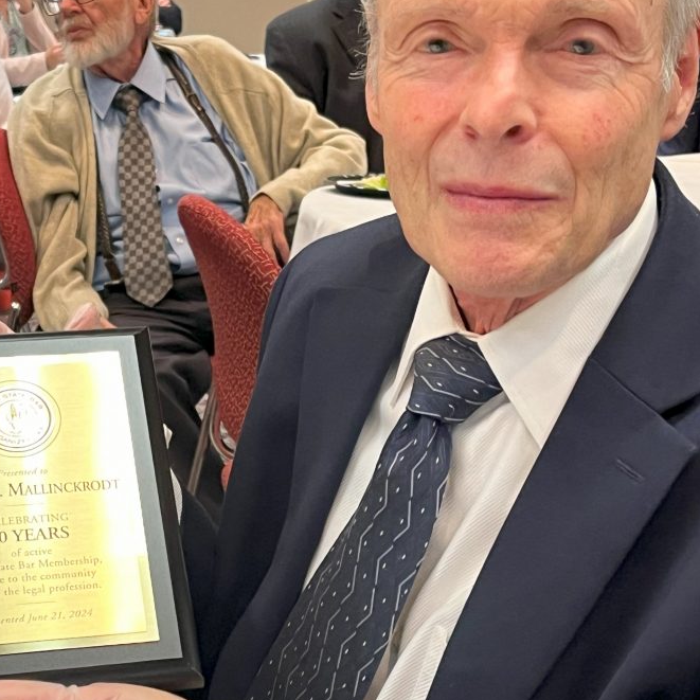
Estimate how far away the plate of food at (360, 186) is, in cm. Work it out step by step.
Edge pixels: (331, 186), (387, 181)
True size ≈ 13.2 cm
Apparent size = √((387 − 331)² + (186 − 181)²) = 56 px
Focal length ≈ 1220 px
Depth = focal length × true size ÷ apparent size = 1220 × 13.2 ÷ 56 = 287.6 cm
